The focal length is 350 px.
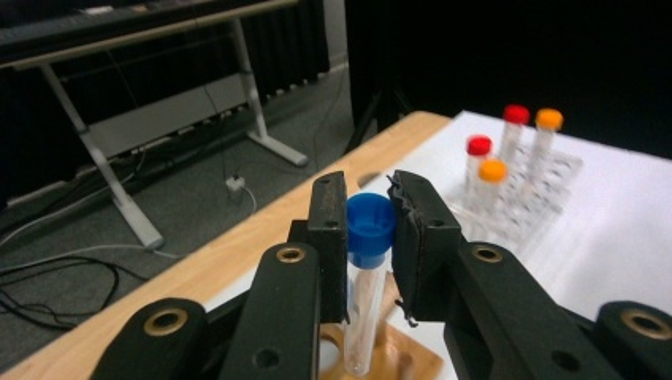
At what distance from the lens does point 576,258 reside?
0.347 metres

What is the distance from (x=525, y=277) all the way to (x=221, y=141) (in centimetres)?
207.6

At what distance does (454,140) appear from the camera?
1.827 feet

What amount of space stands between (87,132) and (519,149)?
150.3cm

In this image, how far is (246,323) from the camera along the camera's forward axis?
0.176 ft

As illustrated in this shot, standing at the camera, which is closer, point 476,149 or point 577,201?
point 476,149

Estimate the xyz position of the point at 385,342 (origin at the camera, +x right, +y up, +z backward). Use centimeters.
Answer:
(4.1, -12.4, -28.0)

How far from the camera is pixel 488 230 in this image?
297 millimetres

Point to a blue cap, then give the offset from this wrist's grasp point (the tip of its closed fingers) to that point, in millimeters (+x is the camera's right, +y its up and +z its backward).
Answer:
(370, 228), offset (0, -3, 20)

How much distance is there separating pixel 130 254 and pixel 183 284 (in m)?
1.127

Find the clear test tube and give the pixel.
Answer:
(365,315)

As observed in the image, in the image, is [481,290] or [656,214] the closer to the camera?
[481,290]

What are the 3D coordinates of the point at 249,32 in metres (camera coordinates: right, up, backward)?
(-0.534, 0.979, -2.117)

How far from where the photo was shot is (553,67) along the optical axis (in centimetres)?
94.4

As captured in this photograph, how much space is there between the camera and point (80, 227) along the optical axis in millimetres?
1487

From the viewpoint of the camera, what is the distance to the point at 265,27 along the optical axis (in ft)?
7.137

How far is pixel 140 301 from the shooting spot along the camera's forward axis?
1.247 ft

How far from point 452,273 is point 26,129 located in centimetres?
214.0

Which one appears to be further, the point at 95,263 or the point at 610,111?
the point at 95,263
